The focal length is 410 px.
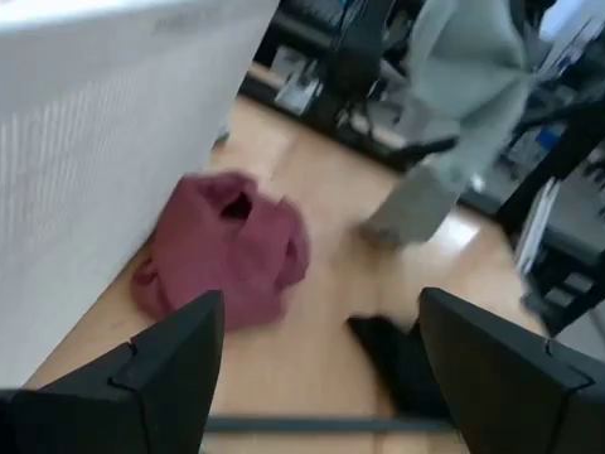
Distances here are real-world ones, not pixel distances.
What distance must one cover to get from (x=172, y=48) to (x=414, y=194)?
1.047 ft

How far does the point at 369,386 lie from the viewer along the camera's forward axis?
1.096ft

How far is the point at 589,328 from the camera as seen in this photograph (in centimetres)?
256.2

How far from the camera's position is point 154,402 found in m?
0.062

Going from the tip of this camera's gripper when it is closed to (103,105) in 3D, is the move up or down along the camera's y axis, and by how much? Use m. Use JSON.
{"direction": "up", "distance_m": 0.062}

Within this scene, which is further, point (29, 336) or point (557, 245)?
point (557, 245)

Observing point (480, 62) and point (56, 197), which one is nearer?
point (56, 197)

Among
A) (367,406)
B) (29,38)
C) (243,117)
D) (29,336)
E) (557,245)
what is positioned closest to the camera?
(29,38)

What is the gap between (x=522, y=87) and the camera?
34.4 centimetres

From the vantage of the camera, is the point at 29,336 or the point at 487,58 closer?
the point at 29,336

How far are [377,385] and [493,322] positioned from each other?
27.9cm

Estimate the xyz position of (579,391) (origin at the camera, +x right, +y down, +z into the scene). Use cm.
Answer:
(3.9, 2.3, 5.8)

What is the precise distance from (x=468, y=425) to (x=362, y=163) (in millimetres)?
601

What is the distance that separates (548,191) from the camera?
0.660 meters

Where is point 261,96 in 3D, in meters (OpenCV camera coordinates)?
(-0.068, -0.214, 0.669)

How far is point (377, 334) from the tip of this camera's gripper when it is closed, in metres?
0.271

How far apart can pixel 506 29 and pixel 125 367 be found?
0.351 metres

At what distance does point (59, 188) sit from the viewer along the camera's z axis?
139 millimetres

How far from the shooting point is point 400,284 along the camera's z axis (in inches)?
18.17

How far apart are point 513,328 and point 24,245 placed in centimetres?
14.8

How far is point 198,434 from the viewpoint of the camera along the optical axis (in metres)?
0.083

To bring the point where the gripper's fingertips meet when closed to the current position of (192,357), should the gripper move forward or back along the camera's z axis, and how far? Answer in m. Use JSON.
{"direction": "back", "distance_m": 0.032}

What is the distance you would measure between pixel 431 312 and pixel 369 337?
27.2 centimetres

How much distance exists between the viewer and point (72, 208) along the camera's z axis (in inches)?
6.22

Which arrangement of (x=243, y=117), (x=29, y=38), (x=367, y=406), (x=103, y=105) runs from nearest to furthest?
(x=29, y=38), (x=103, y=105), (x=367, y=406), (x=243, y=117)

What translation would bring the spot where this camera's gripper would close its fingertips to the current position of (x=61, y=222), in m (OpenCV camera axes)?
(-0.099, -0.022, 0.045)

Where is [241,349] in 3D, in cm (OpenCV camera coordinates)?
(-4.7, 9.3, 30.7)
